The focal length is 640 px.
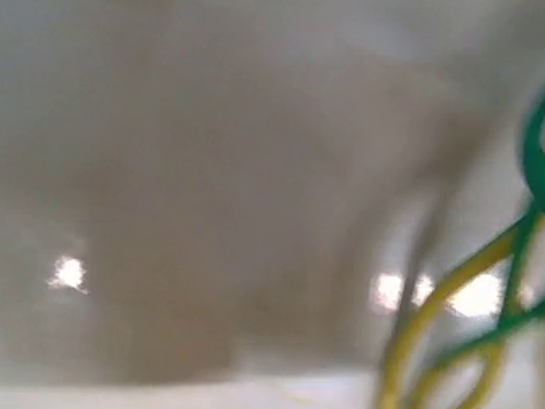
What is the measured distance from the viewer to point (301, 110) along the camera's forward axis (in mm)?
90

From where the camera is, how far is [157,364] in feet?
0.337

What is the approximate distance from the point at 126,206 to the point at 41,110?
0.70 inches

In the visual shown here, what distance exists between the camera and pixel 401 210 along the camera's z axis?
96 millimetres

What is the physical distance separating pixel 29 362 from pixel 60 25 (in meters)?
0.053

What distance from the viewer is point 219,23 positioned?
8.4 centimetres

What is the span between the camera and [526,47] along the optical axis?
8.9 cm

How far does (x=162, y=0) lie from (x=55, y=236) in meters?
0.037

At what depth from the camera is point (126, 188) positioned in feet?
0.301

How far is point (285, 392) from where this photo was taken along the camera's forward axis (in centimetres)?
10.7

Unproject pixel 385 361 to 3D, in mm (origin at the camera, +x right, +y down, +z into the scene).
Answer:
(19, 26, 106)

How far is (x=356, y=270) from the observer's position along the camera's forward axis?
99 mm

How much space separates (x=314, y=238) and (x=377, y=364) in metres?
0.026

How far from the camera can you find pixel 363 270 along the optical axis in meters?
0.099

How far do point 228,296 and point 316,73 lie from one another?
0.037 metres

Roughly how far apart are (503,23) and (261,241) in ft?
0.151

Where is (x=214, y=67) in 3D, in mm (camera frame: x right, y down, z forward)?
(-8, -19, 86)

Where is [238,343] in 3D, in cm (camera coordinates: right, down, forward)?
(-0.5, 2.2, 10.2)
